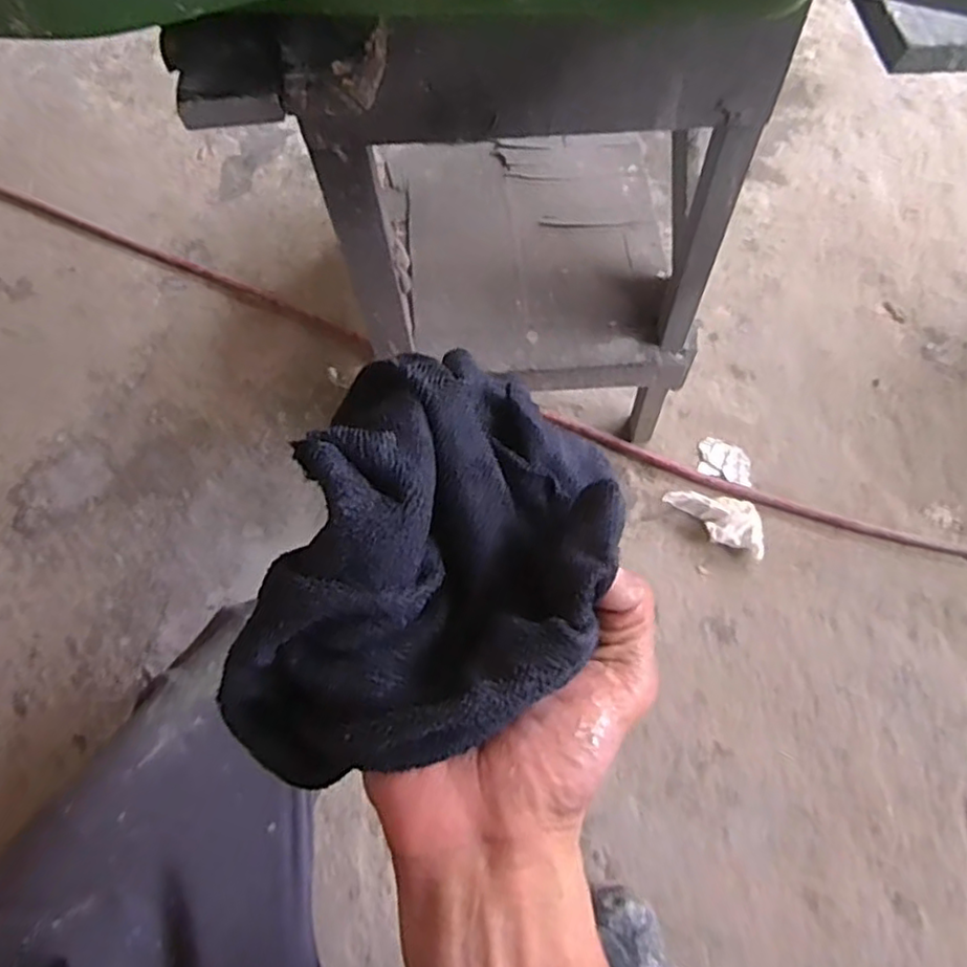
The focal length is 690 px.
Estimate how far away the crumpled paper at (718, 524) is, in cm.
88.8
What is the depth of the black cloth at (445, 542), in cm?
25.4
